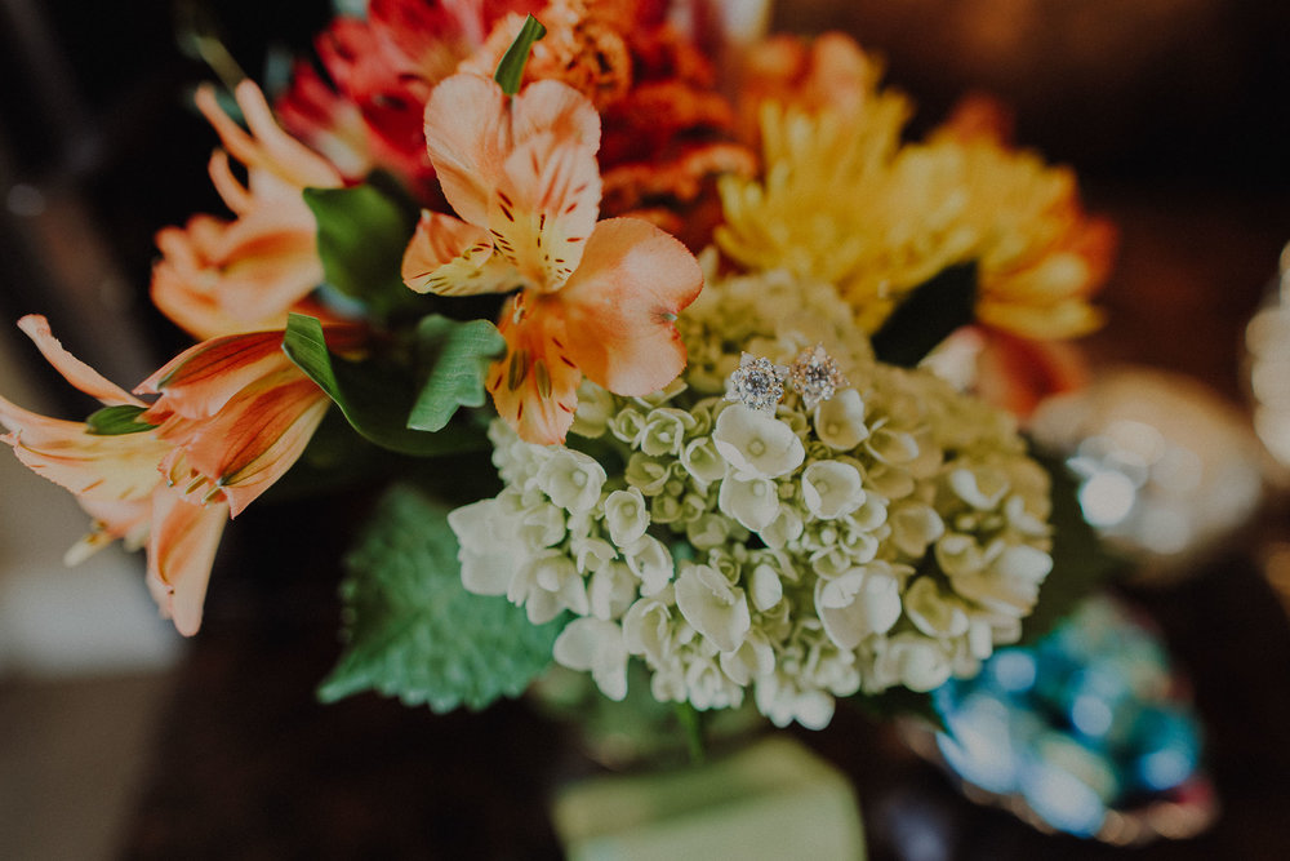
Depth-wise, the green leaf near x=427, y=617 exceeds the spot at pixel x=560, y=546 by 3.6 cm.
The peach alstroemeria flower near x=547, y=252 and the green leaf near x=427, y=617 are 9.1 cm apart.
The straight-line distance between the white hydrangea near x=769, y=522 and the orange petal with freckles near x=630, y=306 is 4.5 cm.
